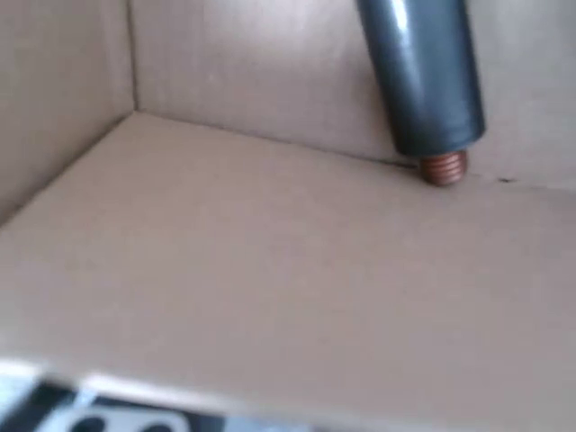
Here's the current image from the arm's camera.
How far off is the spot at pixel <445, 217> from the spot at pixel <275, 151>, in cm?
4.0 centimeters
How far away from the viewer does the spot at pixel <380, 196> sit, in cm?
8.6 centimeters
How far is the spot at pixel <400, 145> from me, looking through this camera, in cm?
8.5 centimeters
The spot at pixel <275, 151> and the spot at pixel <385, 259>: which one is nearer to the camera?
The spot at pixel <385, 259>
